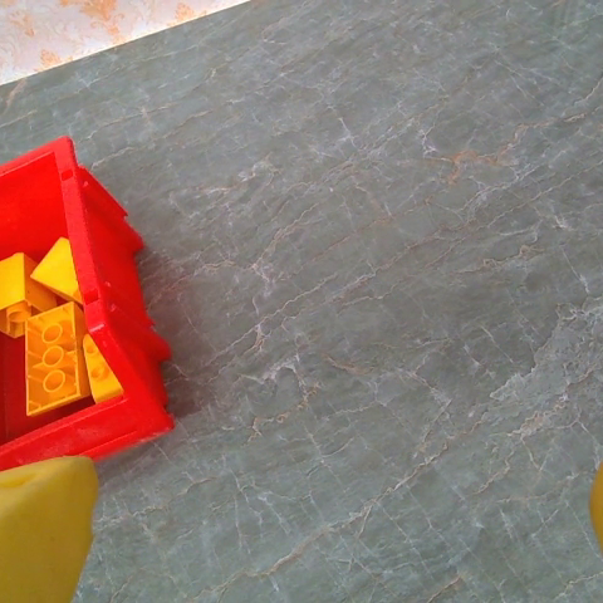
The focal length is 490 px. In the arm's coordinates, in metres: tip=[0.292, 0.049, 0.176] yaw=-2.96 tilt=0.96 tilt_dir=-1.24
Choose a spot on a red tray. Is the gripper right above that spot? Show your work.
Red tray: at (39, 197)
Going straight down, the gripper lands at: (417, 527)
Error right in the image ≈ -0.217 m
Error up in the image ≈ 0.186 m
Image right, in the arm's axes = (cos(yaw), sin(yaw)) = (cos(-2.96), sin(-2.96)) = (-0.984, -0.181)
Image up, in the arm's axes = (-sin(yaw), cos(yaw)) = (0.181, -0.984)
Move = error right · image right + error up · image up = -0.217 · (-0.984, -0.181) + 0.186 · (0.181, -0.984) = (0.247, -0.144) m
Goal = tip + move = (0.292, 0.049) + (0.247, -0.144) = (0.539, -0.095) m
Length of the move = √(0.247² + (-0.144)²) = 0.286 m
Lined up (within 0.02 m)? 0.286 ≥ 0.02, so no
